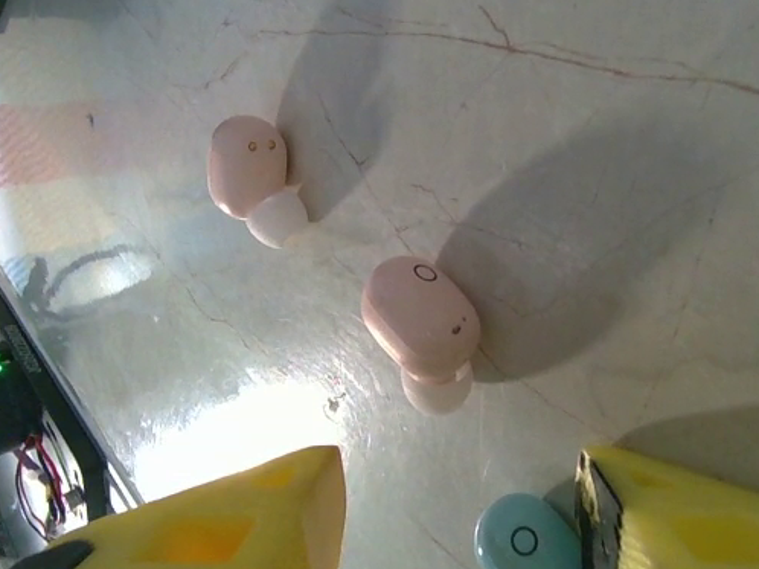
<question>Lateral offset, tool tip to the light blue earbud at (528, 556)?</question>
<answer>Right: 1.1 cm.</answer>
